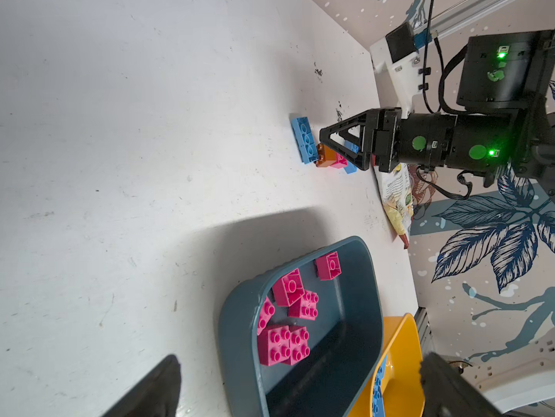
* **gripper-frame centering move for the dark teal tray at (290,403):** 0.9 centimetres left; 21.7 centimetres down
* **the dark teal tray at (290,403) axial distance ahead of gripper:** 11.2 centimetres
